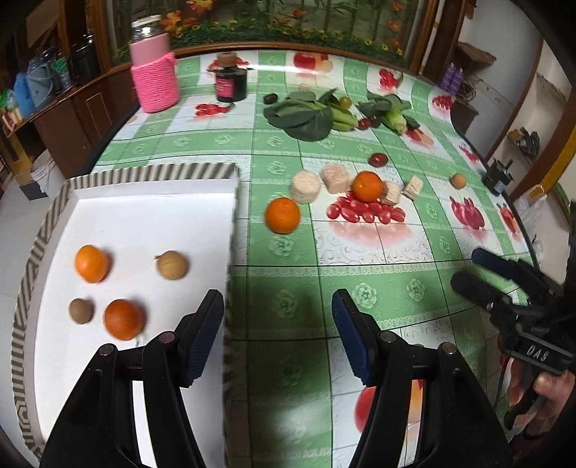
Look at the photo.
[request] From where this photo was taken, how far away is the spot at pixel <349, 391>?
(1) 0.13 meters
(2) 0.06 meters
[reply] (1)
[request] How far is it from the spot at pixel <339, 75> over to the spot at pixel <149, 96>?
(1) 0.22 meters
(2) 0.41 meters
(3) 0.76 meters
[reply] (2)
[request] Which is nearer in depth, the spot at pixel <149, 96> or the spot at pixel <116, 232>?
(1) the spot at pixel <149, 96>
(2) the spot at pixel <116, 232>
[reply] (2)
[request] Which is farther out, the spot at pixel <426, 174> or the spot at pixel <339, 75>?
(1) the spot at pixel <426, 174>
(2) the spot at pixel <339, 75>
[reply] (2)
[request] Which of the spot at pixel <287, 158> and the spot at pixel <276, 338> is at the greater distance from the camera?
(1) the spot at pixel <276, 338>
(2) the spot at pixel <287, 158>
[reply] (2)
